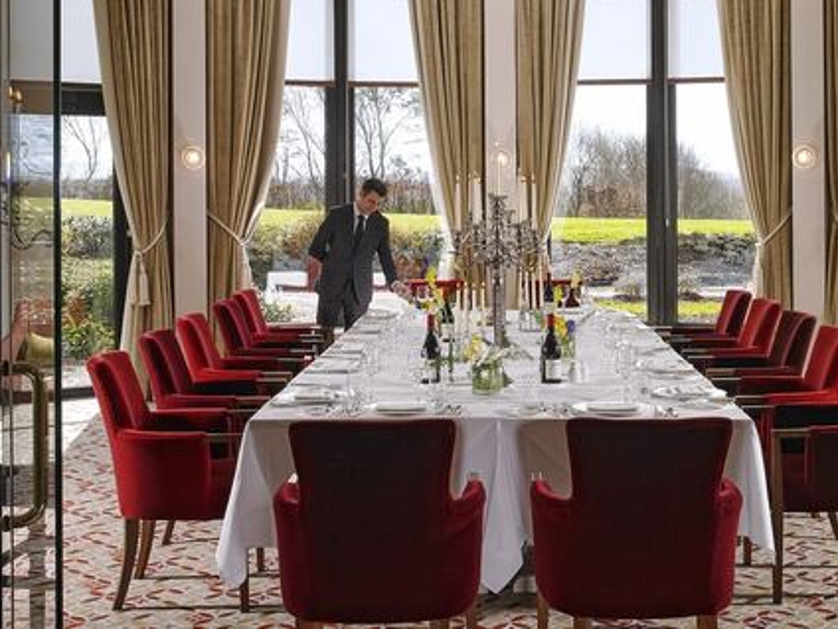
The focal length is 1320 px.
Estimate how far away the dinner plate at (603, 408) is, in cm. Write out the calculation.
Opposite edges: (573, 408), (641, 409)
Real span ~ 24.3 cm
Apparent span = sqrt((641 - 573)**2 + (409 - 408)**2) = 68 px
Distance from the camera = focal length * real span / apparent span = 1320 * 24.3 / 68 = 471.7 cm
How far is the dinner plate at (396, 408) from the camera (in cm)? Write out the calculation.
Opposite edges: (373, 408), (427, 408)
Real span ~ 19.6 cm
Apparent span = 427 - 373 = 54 px
Distance from the camera = focal length * real span / apparent span = 1320 * 19.6 / 54 = 479.1 cm
